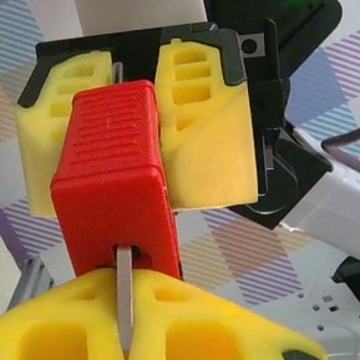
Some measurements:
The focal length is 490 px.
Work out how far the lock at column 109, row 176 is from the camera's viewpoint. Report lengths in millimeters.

86 mm.

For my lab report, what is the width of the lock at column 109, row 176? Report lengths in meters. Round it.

0.02 m.

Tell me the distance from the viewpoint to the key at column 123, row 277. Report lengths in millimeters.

82 mm.

